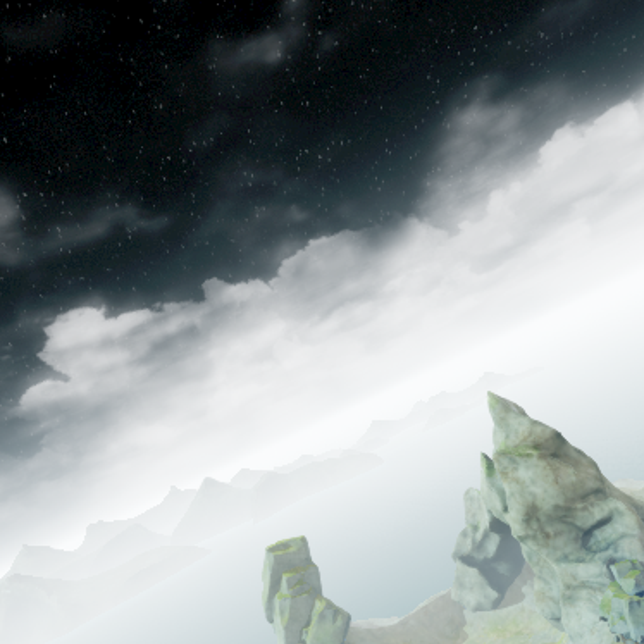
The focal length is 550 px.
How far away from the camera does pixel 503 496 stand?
68.0m

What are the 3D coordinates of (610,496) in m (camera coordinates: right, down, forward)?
(34.75, 21.23, 62.15)

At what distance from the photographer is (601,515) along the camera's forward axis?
60766mm

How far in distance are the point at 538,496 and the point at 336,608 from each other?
3326 cm

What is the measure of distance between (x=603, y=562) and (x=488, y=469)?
62.0 ft

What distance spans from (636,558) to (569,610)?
9.35 meters

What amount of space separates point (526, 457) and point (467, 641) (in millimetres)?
30392

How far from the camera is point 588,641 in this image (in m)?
52.5

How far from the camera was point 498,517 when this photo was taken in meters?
71.3

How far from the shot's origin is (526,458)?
64657 mm

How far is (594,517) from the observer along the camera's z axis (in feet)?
200

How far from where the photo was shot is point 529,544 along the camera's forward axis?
61978 millimetres

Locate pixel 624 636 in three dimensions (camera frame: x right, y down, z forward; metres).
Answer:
(30.43, 31.58, 49.69)

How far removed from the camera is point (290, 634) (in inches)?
2887

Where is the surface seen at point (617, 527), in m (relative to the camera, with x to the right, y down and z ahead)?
(34.69, 24.28, 60.00)

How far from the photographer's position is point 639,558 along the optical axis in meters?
56.0
